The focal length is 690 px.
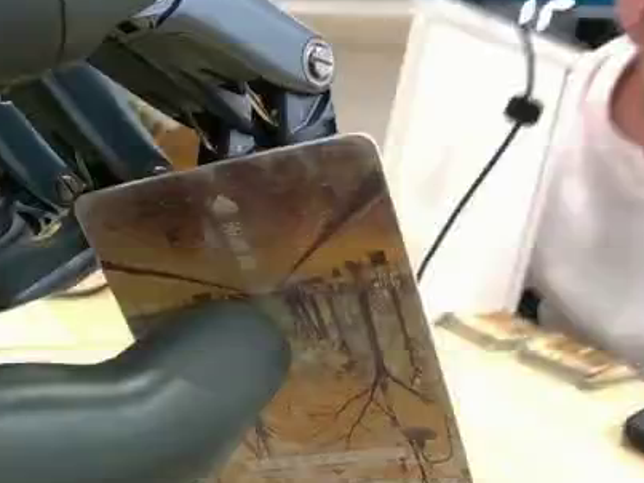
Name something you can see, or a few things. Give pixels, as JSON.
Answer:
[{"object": "brown patterned card", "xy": [296, 325]}]

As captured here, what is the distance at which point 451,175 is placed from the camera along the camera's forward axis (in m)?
0.547

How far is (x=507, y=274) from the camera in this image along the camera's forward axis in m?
0.626

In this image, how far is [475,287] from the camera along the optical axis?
0.602 metres

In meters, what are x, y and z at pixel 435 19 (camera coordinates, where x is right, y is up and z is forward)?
(0.081, 0.159, 0.487)

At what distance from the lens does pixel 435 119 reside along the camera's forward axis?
0.517 m

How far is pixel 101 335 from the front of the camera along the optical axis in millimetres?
413

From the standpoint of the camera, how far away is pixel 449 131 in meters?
0.532

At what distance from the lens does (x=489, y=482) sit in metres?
0.340

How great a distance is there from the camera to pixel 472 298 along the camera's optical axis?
60.2cm
